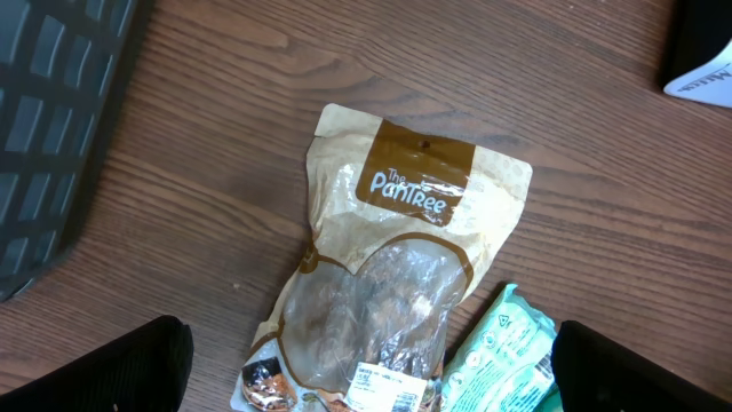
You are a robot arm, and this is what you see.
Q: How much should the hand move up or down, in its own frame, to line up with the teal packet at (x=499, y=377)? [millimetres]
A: 158 down
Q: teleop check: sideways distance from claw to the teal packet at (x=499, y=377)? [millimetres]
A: 97 right
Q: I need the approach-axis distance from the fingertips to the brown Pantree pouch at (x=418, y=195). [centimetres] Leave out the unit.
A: 15.8
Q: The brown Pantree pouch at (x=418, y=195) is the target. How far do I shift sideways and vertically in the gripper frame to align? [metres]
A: 0.035 right / 0.031 down
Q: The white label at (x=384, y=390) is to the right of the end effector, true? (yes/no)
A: Yes
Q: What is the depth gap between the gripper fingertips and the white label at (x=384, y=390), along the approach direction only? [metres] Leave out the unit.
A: 0.098
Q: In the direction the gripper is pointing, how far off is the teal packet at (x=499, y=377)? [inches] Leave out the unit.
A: 4.6
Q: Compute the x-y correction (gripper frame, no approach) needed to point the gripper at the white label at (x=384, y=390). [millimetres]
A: 12 right / 148 down
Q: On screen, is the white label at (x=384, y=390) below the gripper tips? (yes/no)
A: Yes
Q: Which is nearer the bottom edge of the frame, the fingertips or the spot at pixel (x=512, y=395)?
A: The spot at pixel (x=512, y=395)
